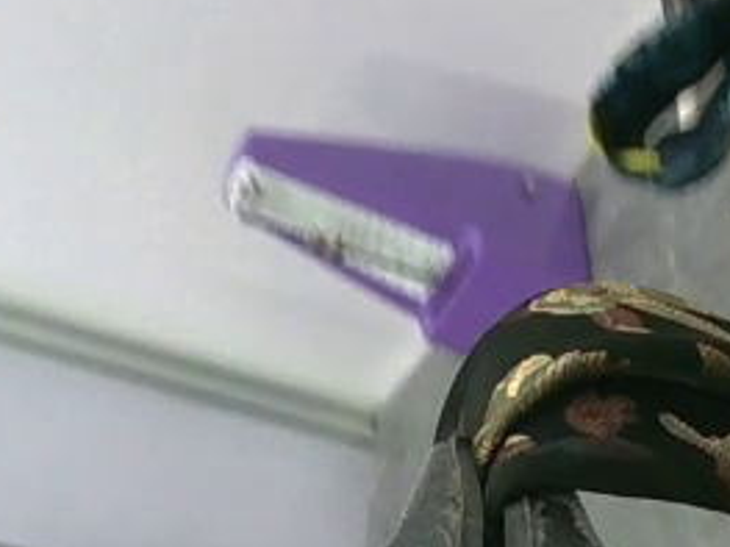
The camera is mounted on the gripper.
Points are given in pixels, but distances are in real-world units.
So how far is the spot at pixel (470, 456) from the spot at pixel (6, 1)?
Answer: 66.7 centimetres
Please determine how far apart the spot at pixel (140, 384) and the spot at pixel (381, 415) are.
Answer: 19.6 centimetres
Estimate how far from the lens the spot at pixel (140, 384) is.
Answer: 99.5 centimetres
